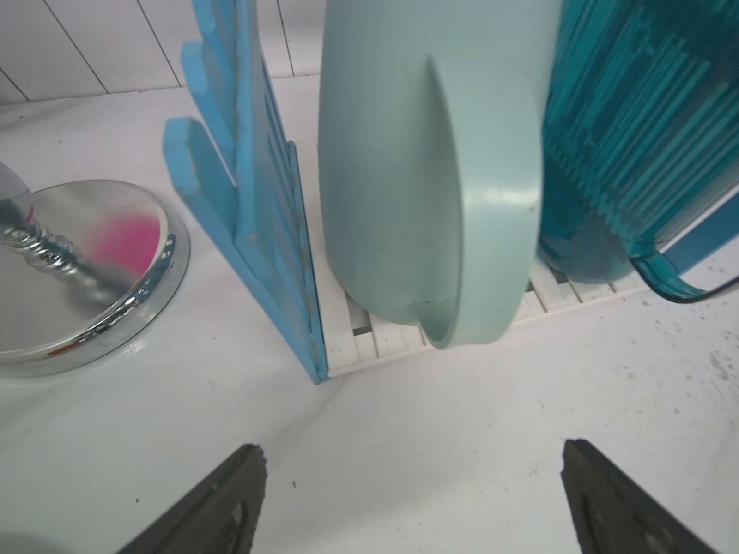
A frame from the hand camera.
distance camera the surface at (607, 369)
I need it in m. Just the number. 0.212
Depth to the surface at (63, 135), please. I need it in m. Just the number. 0.330
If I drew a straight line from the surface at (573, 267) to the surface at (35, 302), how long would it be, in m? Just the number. 0.367
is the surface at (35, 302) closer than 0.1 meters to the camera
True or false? false
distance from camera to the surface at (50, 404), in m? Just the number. 0.211
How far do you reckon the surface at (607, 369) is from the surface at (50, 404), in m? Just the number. 0.370
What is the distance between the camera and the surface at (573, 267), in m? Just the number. 0.216
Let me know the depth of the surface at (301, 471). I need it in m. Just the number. 0.188
